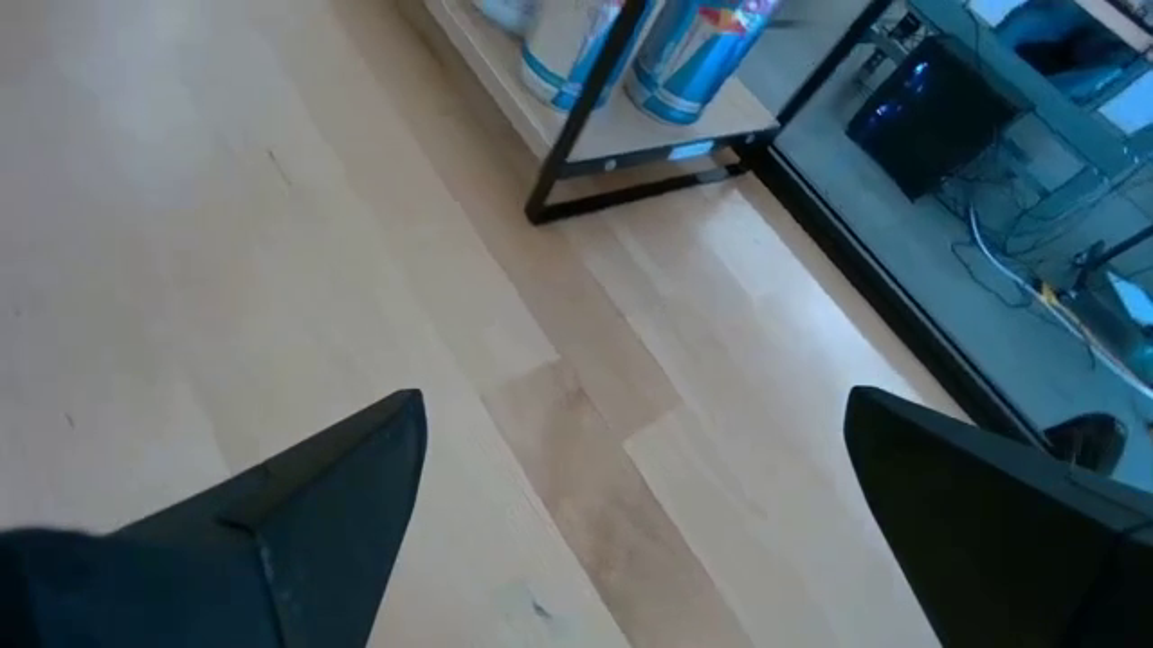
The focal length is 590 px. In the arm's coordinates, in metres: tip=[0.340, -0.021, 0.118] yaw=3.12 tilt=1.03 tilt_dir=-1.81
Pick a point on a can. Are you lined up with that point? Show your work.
Can: at (707, 29)
Going straight down, the gripper lands at: (477, 576)
Gap right in the picture ≈ 0.068 m
Gap up in the picture ≈ 0.241 m
Picture right, in the arm's axes = (cos(yaw), sin(yaw)) = (cos(3.12), sin(3.12)) = (-1.000, 0.022)
Picture up, in the arm's axes = (-sin(yaw), cos(yaw)) = (-0.022, -1.000)
Move = gap right * picture right + gap up * picture up = 0.068 * (-1.000, 0.022) + 0.241 * (-0.022, -1.000) = (-0.073, -0.240) m
Goal = tip + move = (0.340, -0.021) + (-0.073, -0.240) = (0.267, -0.261) m
Length of the move = sqrt((-0.073)^2 + (-0.240)^2) = 0.251 m
Lined up (within 0.02 m)? 0.251 >= 0.02, so no
